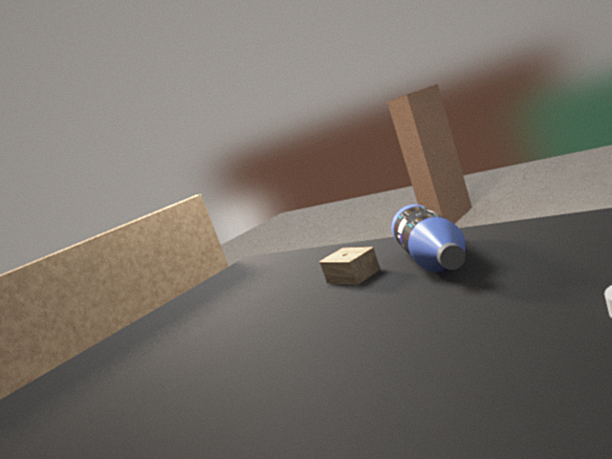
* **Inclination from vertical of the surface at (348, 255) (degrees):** 90
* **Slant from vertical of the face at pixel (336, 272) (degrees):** 0
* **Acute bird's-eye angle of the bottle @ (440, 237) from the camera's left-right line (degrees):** 89
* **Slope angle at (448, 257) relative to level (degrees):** 90
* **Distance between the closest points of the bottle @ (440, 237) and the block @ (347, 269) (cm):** 3.8
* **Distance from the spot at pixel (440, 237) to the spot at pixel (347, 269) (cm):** 15.6
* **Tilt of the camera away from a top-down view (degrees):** 79
